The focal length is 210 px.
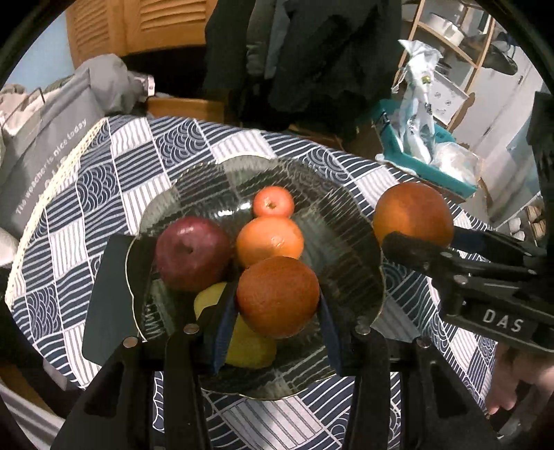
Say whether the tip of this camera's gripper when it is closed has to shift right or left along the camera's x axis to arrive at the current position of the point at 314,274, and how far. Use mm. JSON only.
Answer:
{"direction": "right", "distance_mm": 21}

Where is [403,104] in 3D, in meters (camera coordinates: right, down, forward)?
(0.327, -0.329, 0.395)

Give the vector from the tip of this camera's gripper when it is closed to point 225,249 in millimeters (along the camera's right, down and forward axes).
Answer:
(-43, -21, 50)

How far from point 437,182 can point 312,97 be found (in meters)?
0.382

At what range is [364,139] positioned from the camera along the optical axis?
20.53 inches

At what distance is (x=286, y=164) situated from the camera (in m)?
0.244

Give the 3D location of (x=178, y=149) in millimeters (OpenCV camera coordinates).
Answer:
(-140, -122, 268)

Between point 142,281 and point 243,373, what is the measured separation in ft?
0.430

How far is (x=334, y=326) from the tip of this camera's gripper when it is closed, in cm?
5.8

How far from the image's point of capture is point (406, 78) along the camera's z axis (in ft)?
1.032

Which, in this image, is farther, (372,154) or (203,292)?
(372,154)

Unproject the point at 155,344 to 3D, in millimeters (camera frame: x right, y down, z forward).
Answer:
(-49, 45, 68)

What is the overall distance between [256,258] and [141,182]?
0.675 ft

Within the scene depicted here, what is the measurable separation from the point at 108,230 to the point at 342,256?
294 millimetres

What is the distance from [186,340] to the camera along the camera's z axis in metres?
0.066

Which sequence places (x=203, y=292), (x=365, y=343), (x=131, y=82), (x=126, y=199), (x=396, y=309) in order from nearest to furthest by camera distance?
(x=365, y=343), (x=203, y=292), (x=396, y=309), (x=126, y=199), (x=131, y=82)

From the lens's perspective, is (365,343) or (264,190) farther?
(264,190)

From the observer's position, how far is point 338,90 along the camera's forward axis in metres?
0.447

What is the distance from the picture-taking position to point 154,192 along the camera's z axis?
0.815 ft

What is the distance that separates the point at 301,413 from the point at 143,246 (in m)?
0.222

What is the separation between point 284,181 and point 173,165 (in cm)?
15.8

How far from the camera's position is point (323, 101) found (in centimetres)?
49.6

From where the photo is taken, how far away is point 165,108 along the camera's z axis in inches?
23.58

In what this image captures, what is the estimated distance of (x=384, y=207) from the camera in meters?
0.129

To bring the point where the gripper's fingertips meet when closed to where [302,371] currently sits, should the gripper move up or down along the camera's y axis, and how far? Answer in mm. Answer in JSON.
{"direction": "down", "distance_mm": 102}

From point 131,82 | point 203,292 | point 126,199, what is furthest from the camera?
point 131,82

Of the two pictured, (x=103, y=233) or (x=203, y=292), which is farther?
(x=103, y=233)
